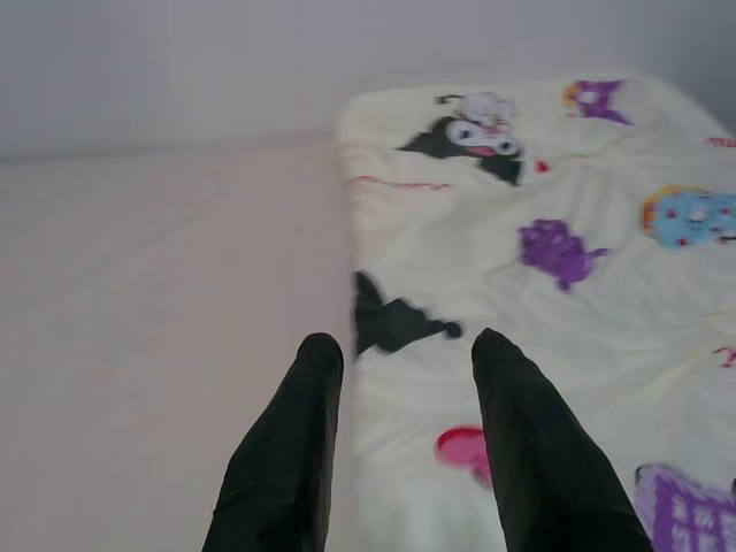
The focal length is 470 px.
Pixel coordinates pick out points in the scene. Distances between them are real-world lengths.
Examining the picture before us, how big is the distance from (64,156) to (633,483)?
104.8 centimetres

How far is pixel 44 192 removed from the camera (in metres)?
0.830

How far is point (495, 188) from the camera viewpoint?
2.065ft

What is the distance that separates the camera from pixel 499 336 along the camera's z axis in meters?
0.104

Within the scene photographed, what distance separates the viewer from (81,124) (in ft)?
2.885

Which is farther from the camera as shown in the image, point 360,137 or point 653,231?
point 360,137

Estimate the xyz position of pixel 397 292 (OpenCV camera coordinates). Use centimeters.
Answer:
(2.7, 1.7, 49.5)

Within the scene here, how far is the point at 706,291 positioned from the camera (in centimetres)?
49.9

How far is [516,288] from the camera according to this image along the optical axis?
0.505m

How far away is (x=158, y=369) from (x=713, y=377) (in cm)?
53.3

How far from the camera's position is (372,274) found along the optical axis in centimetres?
51.4

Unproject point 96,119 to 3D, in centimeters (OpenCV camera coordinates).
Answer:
(-51.6, -29.6, 87.2)

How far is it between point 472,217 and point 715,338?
273 mm

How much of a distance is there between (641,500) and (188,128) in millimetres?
889

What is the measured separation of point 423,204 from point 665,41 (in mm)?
604

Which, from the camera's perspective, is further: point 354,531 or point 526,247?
point 526,247

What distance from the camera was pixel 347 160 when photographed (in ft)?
2.417

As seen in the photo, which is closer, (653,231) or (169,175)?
(653,231)

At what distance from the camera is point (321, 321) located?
53.8 centimetres

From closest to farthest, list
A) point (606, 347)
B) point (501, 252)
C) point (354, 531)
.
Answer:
point (354, 531)
point (606, 347)
point (501, 252)

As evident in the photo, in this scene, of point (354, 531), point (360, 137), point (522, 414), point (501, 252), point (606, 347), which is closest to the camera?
point (522, 414)

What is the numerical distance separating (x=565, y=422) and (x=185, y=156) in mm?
914

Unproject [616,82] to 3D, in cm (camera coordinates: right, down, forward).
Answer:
(42.6, -33.9, 81.0)
